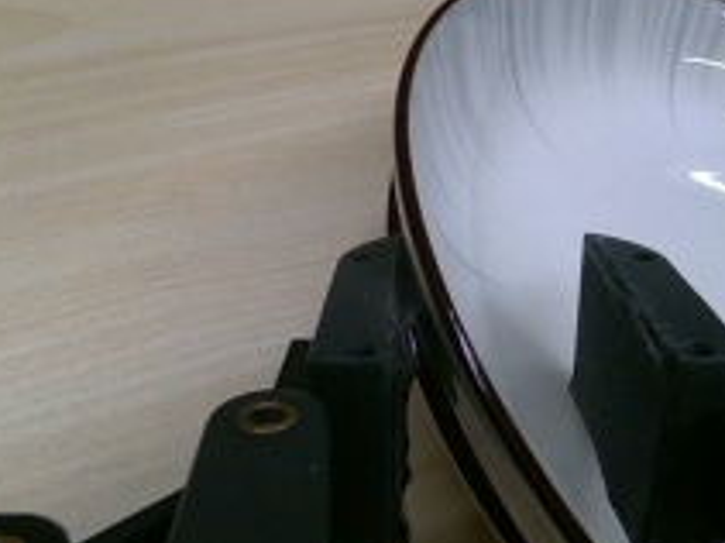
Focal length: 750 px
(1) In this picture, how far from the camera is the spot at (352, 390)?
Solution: 2.9in from the camera.
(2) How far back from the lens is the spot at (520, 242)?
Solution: It's about 5.8in away.
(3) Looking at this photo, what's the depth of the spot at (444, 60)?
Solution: I'd say 5.7in.
